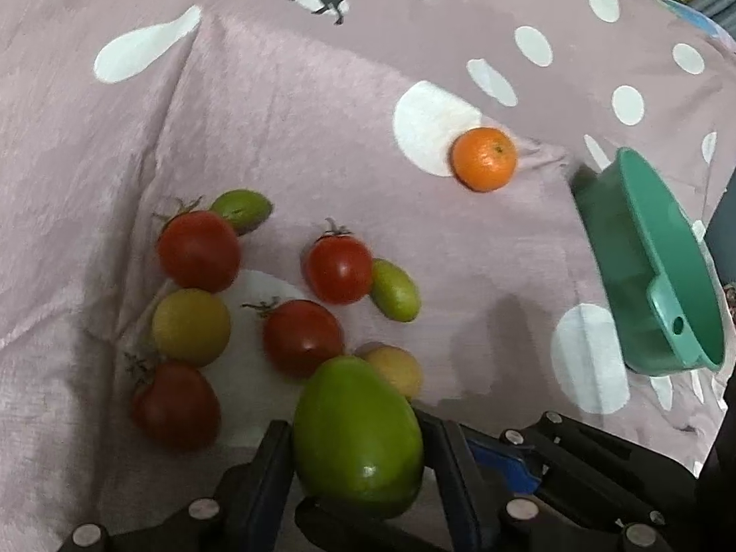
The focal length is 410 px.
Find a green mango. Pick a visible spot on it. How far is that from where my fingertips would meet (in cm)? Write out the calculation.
Where the fingertips would meet: pixel (370, 436), depth: about 13.1 cm
Green mango: pixel (355, 428), depth: about 10.4 cm
Forward = object depth - fingertip depth = 10.4 - 13.1 = -2.7 cm
Right of the fingertips: about -0.4 cm
Down from the fingertips: about -0.9 cm
Straight-line distance = sqrt(forward^2 + right^2 + down^2) = sqrt((-2.7)^2 + (-0.4)^2 + (-0.9)^2) = 2.9 cm
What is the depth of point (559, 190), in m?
0.273
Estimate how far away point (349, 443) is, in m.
0.102
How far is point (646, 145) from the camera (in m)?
0.518
